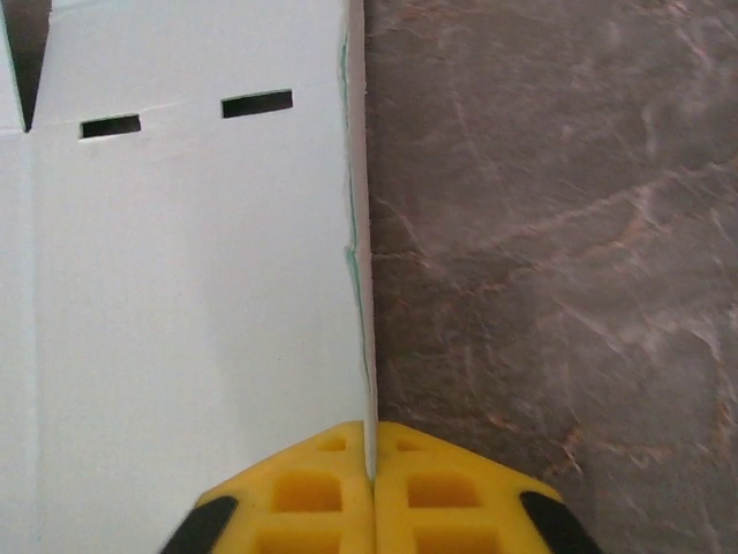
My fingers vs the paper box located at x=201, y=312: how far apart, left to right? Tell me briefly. Best guess: 4.6cm to the left.
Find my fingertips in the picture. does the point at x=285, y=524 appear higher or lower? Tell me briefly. In the picture, the point at x=285, y=524 appears lower than the fingertips.
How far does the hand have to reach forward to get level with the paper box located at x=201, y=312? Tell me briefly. I'd say 3.4cm.
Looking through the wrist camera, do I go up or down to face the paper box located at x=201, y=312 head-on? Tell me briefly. Up, in the image.
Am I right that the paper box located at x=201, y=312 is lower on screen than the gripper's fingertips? No.
